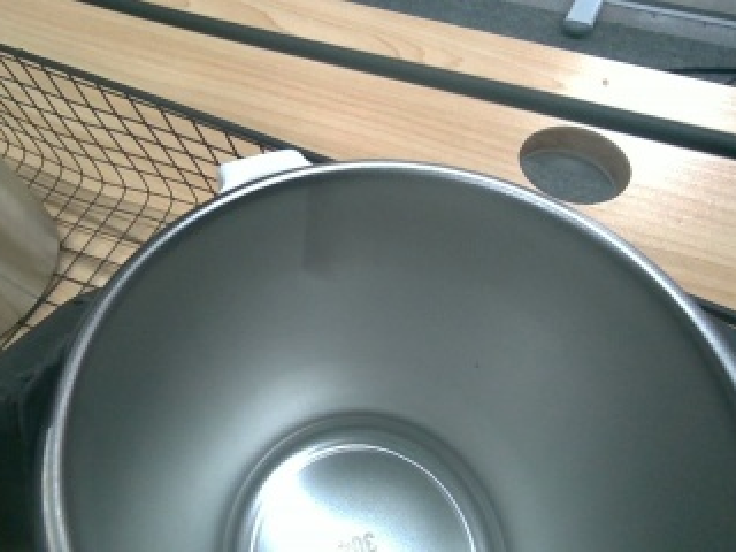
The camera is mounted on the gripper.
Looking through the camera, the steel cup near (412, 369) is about 4 inches away.
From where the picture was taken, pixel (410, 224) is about 3 inches away.
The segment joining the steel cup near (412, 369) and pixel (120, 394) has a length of 2 inches.
